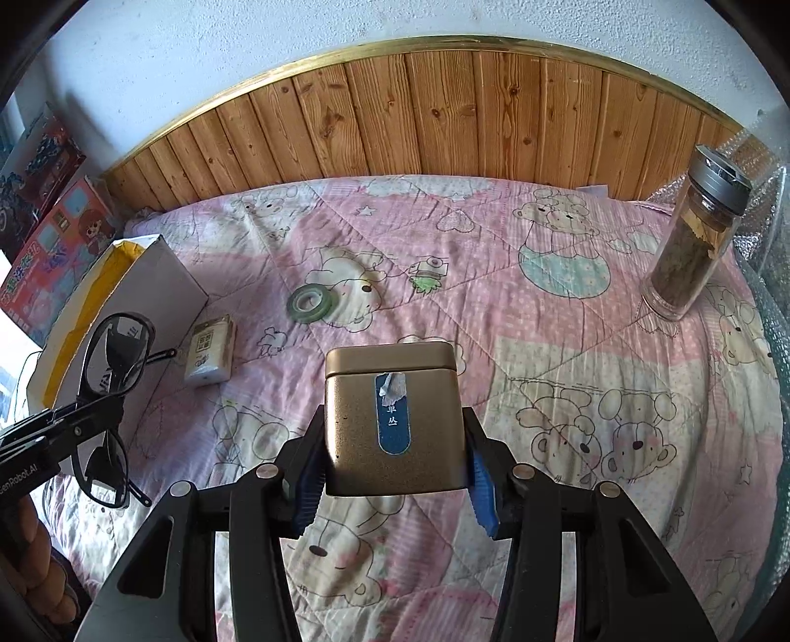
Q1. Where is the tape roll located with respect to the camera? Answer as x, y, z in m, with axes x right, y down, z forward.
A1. (-0.090, -0.036, 0.317)

